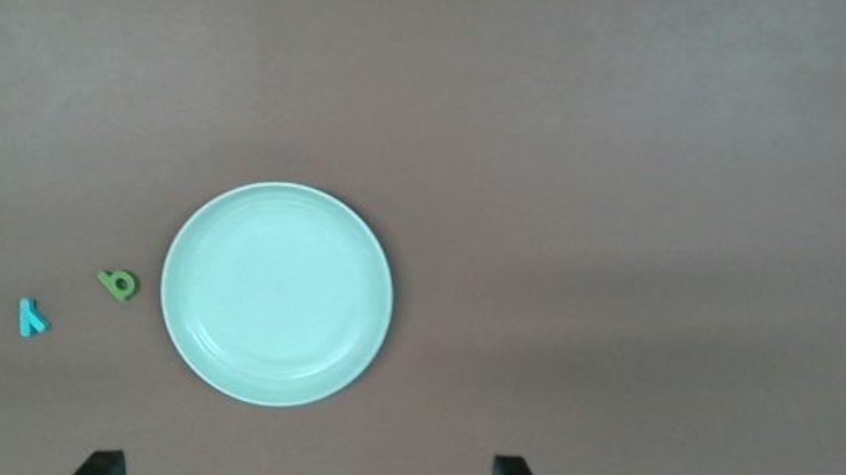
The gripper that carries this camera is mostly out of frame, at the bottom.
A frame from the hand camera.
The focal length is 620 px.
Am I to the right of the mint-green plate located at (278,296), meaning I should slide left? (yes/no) Yes
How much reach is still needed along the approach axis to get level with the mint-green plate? Approximately 393 mm
